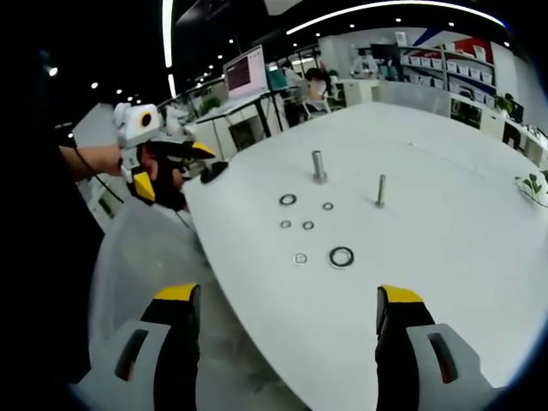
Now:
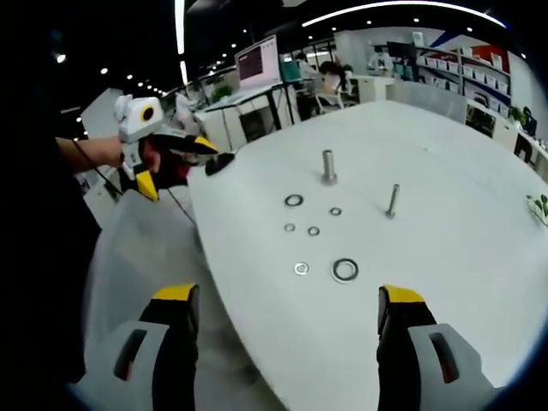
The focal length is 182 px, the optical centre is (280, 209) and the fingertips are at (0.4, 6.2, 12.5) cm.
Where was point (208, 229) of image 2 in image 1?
[207, 233]
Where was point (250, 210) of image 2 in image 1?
[247, 211]
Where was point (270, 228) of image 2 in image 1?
[266, 226]
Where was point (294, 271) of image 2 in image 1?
[293, 262]
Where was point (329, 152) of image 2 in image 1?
[318, 153]
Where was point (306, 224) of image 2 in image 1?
[300, 220]
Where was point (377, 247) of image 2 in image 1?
[369, 235]
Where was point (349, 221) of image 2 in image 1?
[341, 214]
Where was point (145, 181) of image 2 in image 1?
[144, 181]
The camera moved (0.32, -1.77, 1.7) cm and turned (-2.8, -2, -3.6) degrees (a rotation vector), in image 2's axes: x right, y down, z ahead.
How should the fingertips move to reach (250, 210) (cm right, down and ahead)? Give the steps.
Same point in image 1: (247, 211)
Lens distortion: too large to triangulate
Depth by eye ≈ 33.8 cm
Right of the camera = (x - centre x) * depth / focal length = (250 - 280) * 33.8 / 182 = -5.6 cm
Down from the camera = (y - centre y) * depth / focal length = (210 - 209) * 33.8 / 182 = 0.2 cm
Offset = (right, down, depth) - fingertips = (-5.6, 0.2, 33.8) - (0.4, 6.2, 12.5) = (-6.0, -6.0, 21.3) cm
Between the fingers? no
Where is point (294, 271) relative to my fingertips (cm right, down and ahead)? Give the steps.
Same point in image 1: (293, 262)
Lens distortion: small
With the camera's turn undone = (293, 262) rotated by (2.8, 2, 3.6) degrees = (296, 254)
Shift in y = 254 - 271 = -17 px
Pixels from centre = 254 - 209 = 45 px
Depth = (focal length * move down - pixels from centre * move ahead) / shift = (182 * (-1.77) - 45 * 1.7) / (-17) = (-322.14 - 76.5) / (-17) = -398.64 / (-17) = 23.4 cm
Right of the camera ≈ 2.0 cm
Down from the camera ≈ 8.3 cm
Offset = (right, down, depth) - fingertips = (2.0, 8.3, 23.4) - (0.4, 6.2, 12.5) = (1.6, 2.1, 10.9) cm
Between the fingers? no
